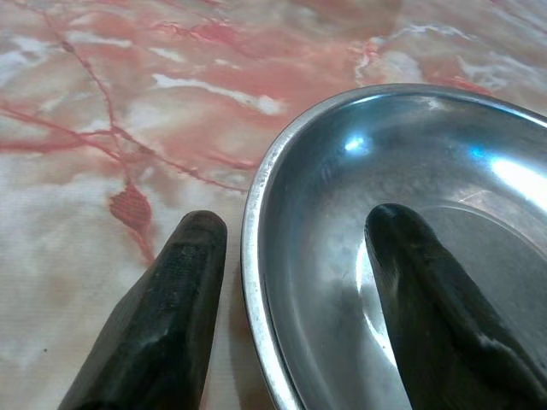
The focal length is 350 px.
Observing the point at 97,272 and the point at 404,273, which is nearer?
the point at 404,273

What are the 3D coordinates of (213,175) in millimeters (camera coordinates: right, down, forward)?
(-29, -13, 156)

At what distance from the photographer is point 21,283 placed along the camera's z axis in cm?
11.3

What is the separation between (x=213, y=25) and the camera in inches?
9.58

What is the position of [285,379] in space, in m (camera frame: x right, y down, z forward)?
(0.002, 0.038, 0.075)

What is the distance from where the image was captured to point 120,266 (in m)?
0.122

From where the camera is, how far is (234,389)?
9.6cm

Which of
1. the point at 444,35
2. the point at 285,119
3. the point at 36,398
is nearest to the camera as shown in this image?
the point at 36,398

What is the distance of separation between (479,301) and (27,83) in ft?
0.707

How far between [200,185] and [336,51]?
0.165 meters

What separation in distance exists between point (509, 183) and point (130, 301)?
0.182 metres

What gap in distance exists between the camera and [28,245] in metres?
0.122

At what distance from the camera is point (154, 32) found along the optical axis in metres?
0.225

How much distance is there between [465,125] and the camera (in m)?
0.171

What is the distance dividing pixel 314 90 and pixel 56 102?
0.142m

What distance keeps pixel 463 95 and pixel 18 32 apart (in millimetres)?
249

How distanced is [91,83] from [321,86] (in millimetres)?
134

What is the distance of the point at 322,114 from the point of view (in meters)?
0.144

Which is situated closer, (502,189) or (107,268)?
(107,268)

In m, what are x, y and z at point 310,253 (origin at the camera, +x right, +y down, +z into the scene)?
(0.013, 0.019, 0.132)

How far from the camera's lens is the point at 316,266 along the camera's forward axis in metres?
0.129

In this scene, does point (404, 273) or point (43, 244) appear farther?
point (43, 244)

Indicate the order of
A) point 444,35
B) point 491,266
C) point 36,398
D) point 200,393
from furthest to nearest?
point 444,35
point 491,266
point 36,398
point 200,393
